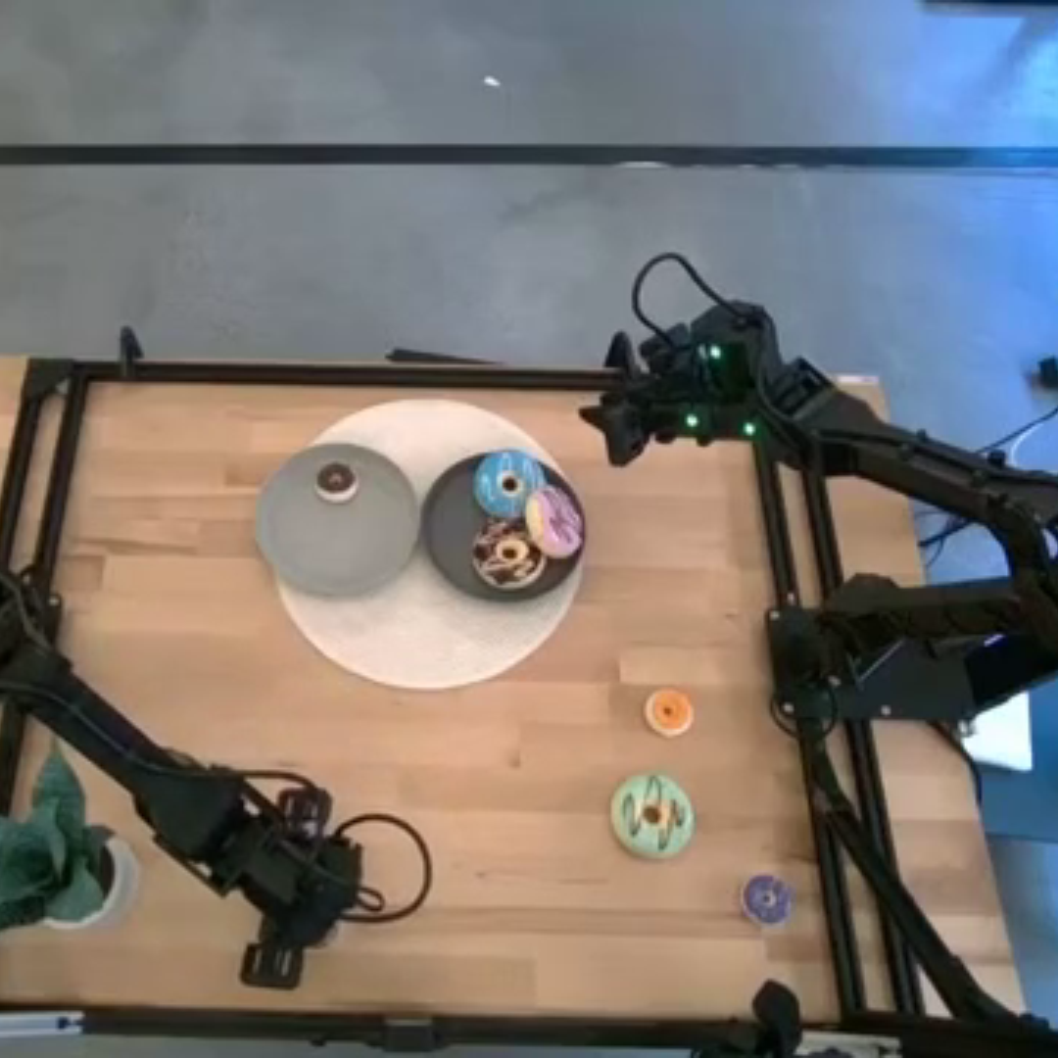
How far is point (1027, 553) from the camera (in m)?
0.69
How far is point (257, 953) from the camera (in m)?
0.84
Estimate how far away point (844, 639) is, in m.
0.93
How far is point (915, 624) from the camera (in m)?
0.85
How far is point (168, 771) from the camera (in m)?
0.73
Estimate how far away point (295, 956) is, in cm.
83.3
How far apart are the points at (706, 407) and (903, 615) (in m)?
0.26
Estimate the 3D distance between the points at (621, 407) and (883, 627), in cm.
32.5
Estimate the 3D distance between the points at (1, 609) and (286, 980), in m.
0.41
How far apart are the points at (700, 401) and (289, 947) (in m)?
0.64
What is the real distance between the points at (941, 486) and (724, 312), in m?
0.24
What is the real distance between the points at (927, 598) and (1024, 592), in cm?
14.0
